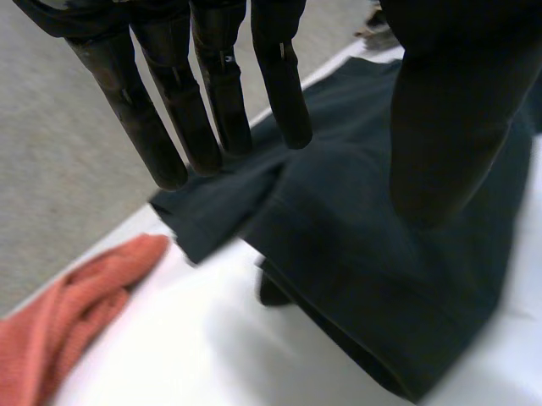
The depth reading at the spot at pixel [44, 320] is three hundred six millimetres.
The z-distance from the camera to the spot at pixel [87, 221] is six hundred fifty-eight millimetres.
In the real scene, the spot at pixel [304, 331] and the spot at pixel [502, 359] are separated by one hundred six millimetres, point to point.
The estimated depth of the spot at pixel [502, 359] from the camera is one hundred fifty millimetres.
